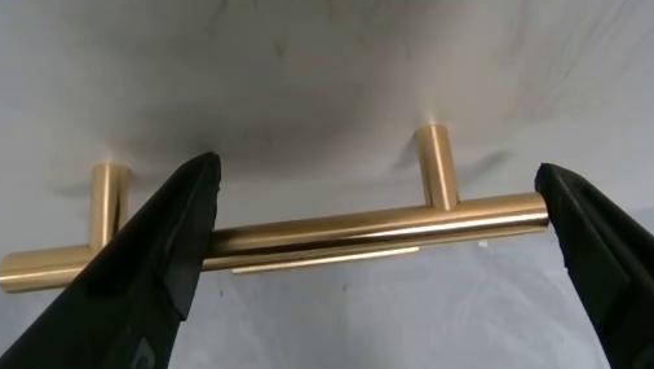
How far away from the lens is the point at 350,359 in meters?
0.503

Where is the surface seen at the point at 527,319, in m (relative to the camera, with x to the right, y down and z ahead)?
(0.245, 0.164, 0.502)

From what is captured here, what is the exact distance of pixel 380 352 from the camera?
503mm

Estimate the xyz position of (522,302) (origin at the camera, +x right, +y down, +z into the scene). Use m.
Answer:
(0.241, 0.144, 0.506)

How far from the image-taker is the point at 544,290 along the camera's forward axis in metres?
0.508

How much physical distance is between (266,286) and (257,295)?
1.5 cm

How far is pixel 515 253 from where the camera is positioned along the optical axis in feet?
1.701

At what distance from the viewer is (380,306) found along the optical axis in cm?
51.4

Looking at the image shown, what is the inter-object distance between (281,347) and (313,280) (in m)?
0.087

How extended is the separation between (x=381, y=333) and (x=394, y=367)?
0.134 feet

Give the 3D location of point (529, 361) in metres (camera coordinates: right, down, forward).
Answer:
(0.242, 0.211, 0.490)

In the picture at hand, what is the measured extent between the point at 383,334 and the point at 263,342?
145 mm

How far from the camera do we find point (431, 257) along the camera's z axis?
52.3cm

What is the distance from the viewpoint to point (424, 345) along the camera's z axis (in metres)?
0.502

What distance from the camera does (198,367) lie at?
20.15 inches

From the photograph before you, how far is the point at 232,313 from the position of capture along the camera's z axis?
0.523 m

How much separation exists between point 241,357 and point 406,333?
7.87 inches

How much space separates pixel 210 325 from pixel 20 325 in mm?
229
